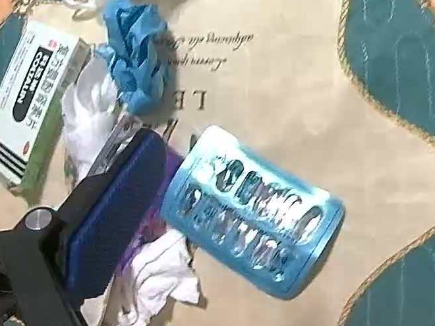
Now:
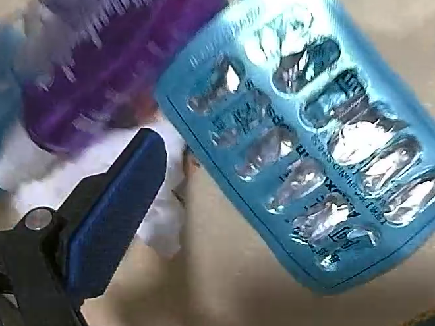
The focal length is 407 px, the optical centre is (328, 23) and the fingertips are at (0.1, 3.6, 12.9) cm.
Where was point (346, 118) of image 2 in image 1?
[258, 196]
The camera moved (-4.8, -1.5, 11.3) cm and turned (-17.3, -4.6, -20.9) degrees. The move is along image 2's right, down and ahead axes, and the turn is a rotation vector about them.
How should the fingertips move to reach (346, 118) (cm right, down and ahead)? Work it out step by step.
Same point in image 1: (258, 196)
Lens distortion: too large to triangulate
Estimated depth ≈ 12.0 cm
Right of the camera = (x - centre x) · depth / focal length = (346 - 328) · 12.0 / 407 = 0.5 cm
Down from the camera = (y - centre y) · depth / focal length = (118 - 23) · 12.0 / 407 = 2.8 cm
Offset = (right, down, depth) - fingertips = (0.5, 2.8, 12.0) - (0.1, 3.6, 12.9) = (0.4, -0.8, -0.9) cm
Would closing now pinch that exact spot? yes
